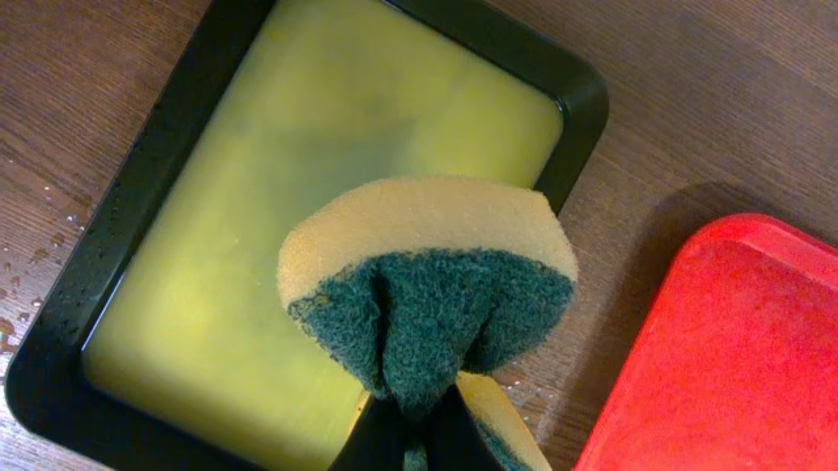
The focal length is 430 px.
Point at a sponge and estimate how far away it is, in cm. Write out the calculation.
Location: (426, 275)
Endpoints: (322, 346), (546, 200)
Apparent span = sqrt((546 - 322)**2 + (346 - 200)**2) = 267 px
Actual span ~ 4.4 cm
Distance from the camera = focal length * actual span / apparent span = 430 * 4.4 / 267 = 7.1 cm
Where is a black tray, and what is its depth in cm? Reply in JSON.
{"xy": [59, 407], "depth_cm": 20.3}
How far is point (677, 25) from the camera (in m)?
0.251
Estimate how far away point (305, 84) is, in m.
0.230
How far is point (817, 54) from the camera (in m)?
0.259
